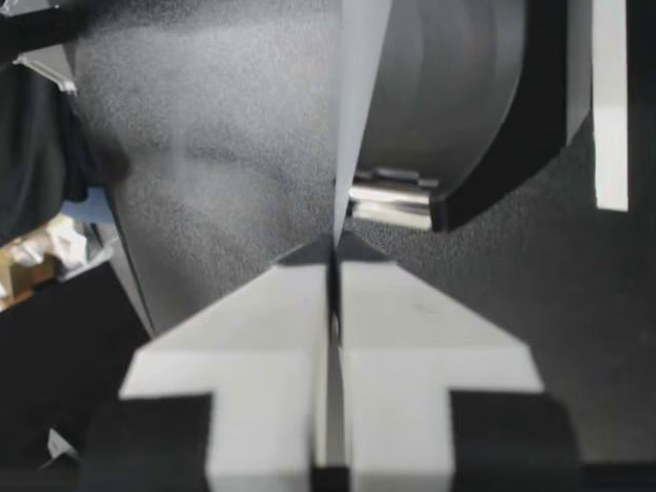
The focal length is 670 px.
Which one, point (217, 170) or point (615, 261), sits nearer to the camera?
point (615, 261)

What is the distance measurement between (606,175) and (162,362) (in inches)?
6.13

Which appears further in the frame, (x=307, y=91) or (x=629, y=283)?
(x=307, y=91)

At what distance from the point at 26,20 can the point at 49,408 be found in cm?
152.8

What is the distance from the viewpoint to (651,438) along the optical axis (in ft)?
0.692

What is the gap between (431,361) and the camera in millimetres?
66

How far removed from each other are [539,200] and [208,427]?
0.547 feet

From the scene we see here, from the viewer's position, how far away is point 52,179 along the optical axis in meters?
0.679

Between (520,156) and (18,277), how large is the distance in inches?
78.13

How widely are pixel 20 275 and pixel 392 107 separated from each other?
6.455 ft

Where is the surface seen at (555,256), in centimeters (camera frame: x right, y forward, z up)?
(7.1, 20.8, -0.3)

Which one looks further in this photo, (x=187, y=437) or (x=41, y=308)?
(x=41, y=308)

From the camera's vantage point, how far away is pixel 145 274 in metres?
0.425

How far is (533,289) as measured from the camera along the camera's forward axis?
220 mm

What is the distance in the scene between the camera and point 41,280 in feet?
6.406

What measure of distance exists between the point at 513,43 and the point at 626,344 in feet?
0.351

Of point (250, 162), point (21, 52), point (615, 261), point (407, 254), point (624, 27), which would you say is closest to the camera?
point (624, 27)

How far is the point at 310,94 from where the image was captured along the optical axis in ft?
0.836

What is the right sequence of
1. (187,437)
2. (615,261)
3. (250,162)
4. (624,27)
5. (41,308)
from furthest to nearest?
(41,308)
(250,162)
(615,261)
(624,27)
(187,437)

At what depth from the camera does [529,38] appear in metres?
0.146

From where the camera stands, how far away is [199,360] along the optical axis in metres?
0.067

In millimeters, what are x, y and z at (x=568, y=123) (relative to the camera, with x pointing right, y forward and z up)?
(60, 166, 31)

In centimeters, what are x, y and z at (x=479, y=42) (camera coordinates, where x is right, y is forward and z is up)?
(3.4, 14.8, 4.5)
